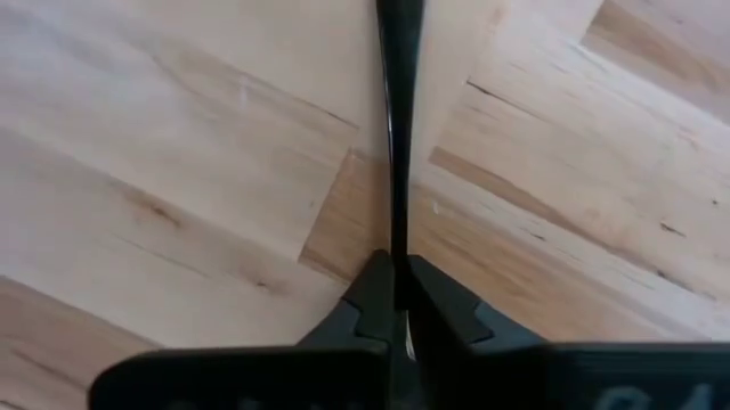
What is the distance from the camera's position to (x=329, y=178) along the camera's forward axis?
0.098 meters

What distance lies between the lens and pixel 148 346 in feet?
0.350

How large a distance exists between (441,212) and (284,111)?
0.161 feet

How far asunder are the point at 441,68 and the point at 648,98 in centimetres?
5.5

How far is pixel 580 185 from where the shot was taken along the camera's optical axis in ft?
0.326

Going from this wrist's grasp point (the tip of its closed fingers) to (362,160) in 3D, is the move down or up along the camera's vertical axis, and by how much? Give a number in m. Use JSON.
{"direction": "up", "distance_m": 0.030}

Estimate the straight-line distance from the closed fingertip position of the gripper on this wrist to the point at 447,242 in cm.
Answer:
1.5

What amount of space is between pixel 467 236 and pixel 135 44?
0.098m

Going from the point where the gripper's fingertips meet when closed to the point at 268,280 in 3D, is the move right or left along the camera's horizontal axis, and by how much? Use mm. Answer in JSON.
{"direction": "left", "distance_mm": 40}

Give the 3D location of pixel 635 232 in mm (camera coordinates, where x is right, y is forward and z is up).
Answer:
(74, 102, -8)

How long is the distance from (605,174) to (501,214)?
0.030m

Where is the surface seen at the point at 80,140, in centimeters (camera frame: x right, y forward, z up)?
(-7.6, 9.5, 1.7)

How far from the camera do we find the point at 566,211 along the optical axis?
101 millimetres

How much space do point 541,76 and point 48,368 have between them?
0.161 meters

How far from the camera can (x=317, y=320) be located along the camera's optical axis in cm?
10.6

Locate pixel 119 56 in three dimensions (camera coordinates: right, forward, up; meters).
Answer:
(-0.063, 0.091, 0.037)

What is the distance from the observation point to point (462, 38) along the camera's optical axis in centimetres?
9.1

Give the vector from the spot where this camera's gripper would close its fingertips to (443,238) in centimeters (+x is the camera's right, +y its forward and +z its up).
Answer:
(0.9, -0.7, 0.9)

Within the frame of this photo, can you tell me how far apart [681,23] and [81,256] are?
0.169 metres

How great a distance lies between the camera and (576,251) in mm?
103

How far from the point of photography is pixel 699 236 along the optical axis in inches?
4.05

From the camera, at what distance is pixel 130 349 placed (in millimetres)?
107
